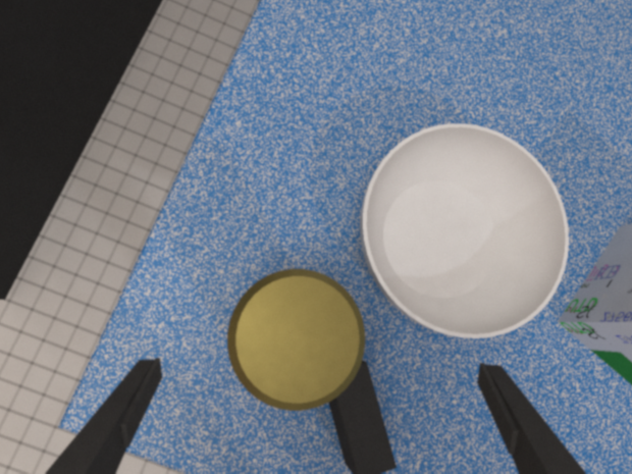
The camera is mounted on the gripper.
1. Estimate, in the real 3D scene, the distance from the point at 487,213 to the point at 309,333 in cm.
21
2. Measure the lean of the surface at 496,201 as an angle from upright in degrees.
45
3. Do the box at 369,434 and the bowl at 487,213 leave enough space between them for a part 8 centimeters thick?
No
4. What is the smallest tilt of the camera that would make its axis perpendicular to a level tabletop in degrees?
13
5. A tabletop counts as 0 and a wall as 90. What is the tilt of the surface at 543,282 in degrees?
79
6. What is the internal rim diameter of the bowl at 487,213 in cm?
14
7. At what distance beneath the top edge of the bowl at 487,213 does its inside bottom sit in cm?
5
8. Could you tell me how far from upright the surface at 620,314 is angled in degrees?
0
